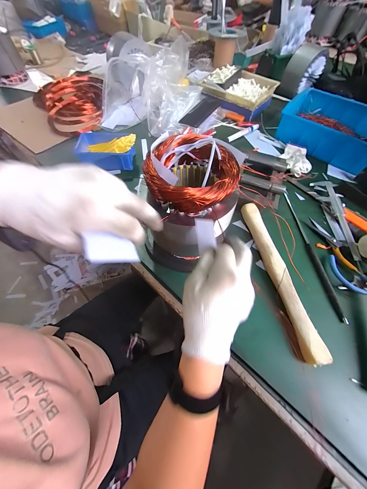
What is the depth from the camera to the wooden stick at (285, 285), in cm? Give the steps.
Edges: (242, 206), (322, 365)
Actual size across the line of sight ≈ 35.6 cm
Apparent size = √((322 − 242)² + (365 − 206)²) = 178 px
Focal length ≈ 180 px
Distance from the camera = focal length × actual size / apparent size = 180 × 35.6 / 178 = 36.0 cm
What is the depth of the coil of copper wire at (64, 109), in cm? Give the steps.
Edges: (33, 102), (102, 102)
Actual size across the line of sight ≈ 25.8 cm
Apparent size = 102 − 33 = 69 px
Distance from the camera = focal length × actual size / apparent size = 180 × 25.8 / 69 = 67.3 cm
